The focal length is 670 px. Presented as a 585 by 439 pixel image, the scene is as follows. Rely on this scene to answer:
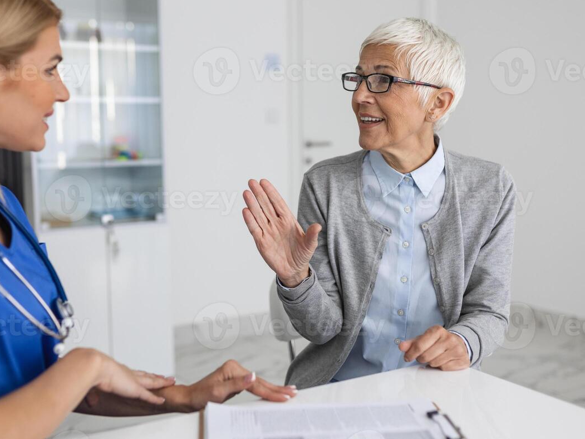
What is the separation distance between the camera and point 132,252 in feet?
11.1

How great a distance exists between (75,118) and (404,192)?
7.43 ft

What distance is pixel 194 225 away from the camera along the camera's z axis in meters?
4.20

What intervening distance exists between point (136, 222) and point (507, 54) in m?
2.74

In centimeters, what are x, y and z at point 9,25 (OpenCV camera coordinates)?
(-46, -31, 105)

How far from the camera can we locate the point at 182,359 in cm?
379

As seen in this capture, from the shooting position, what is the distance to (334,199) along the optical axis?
1.75 metres

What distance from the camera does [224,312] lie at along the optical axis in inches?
170

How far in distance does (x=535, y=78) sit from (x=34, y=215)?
3190 mm

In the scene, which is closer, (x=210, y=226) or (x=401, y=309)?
(x=401, y=309)

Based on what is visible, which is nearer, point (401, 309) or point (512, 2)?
point (401, 309)

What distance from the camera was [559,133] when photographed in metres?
4.27

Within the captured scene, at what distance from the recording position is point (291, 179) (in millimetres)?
4556

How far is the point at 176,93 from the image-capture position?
403 centimetres

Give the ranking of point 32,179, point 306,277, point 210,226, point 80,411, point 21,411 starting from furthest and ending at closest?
1. point 210,226
2. point 32,179
3. point 306,277
4. point 80,411
5. point 21,411

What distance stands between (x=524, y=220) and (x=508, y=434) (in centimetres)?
365

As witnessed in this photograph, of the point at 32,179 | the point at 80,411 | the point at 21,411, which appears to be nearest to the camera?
the point at 21,411

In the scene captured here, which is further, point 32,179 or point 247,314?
point 247,314

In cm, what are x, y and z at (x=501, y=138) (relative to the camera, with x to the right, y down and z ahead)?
(142, -55, 462)

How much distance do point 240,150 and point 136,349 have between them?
1.51 meters

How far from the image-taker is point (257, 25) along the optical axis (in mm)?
4285

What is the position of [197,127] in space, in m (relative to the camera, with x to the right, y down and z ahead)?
(-0.59, -0.57, 4.13)

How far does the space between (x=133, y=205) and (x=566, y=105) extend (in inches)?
106
